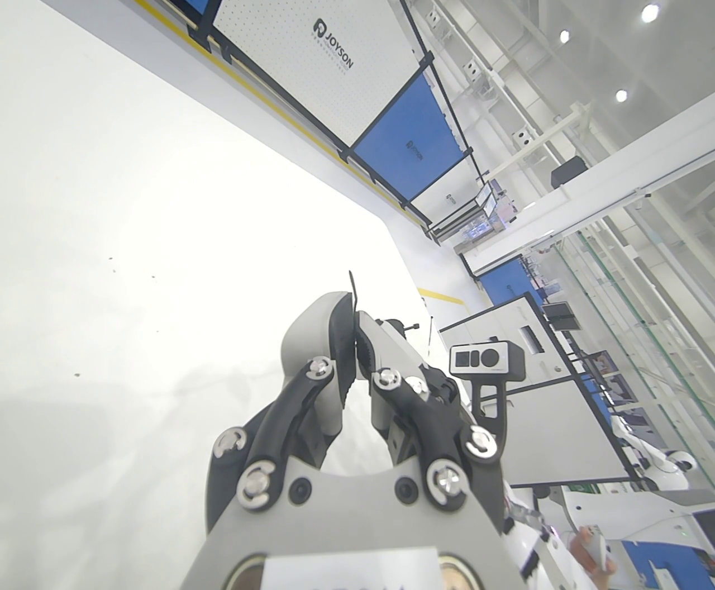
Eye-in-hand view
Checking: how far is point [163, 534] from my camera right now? 15.2cm.
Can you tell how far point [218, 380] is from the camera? 21.4cm.
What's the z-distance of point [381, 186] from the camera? 261.5cm.
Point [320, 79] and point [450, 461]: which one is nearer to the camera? Point [450, 461].
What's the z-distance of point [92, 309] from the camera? 17.0cm.
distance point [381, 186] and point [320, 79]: 112.3cm.
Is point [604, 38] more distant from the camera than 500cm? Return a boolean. False
